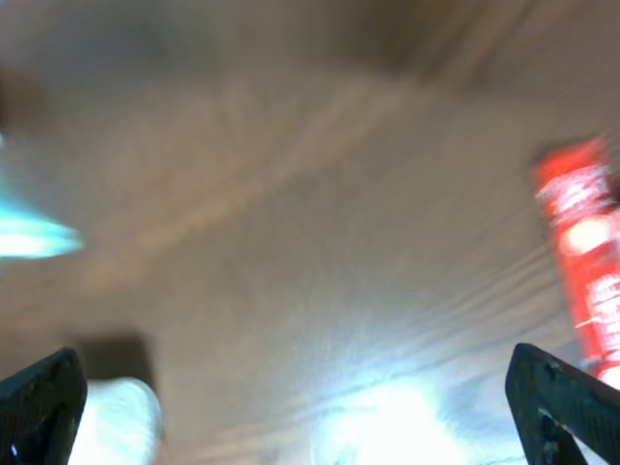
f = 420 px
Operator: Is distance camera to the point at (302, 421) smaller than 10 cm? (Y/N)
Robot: N.
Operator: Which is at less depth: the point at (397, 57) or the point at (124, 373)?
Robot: The point at (397, 57).
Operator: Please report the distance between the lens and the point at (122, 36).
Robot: Around 37.9 cm.
